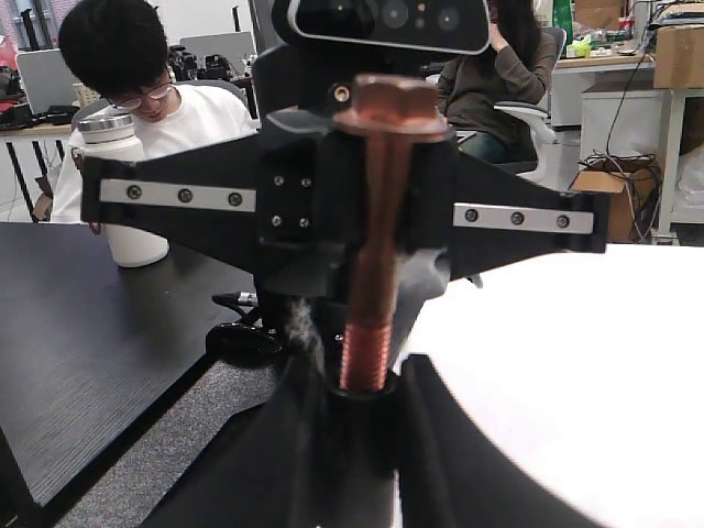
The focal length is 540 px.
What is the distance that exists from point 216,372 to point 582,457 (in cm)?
31.5

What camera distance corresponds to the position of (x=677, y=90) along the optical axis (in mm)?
2238

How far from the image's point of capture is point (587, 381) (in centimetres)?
44.9

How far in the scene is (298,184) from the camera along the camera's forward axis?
5.60 inches

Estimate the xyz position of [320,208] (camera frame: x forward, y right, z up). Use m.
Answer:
(0.093, -0.006, 0.006)

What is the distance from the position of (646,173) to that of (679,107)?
324mm

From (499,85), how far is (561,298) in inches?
76.25

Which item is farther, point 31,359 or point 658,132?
point 658,132

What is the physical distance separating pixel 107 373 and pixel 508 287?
427 mm

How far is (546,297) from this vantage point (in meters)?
0.587

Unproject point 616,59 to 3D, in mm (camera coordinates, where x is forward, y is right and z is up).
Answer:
(2765, 1303, 910)

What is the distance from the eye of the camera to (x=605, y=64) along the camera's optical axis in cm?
276.3

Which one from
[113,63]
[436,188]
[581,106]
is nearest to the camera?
[436,188]

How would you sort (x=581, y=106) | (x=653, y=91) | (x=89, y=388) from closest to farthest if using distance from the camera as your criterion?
(x=89, y=388) → (x=653, y=91) → (x=581, y=106)

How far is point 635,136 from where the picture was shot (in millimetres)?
2844

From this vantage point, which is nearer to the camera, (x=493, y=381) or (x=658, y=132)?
(x=493, y=381)

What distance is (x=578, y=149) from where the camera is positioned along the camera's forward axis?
333.6cm

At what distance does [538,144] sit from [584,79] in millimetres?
1107

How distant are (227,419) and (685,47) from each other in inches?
90.72

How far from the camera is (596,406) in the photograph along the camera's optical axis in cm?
42.1

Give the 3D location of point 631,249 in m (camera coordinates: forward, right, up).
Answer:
(0.674, 0.337, -0.009)

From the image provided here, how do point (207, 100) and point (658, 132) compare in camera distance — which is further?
point (658, 132)

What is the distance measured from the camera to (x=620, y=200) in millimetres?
2410
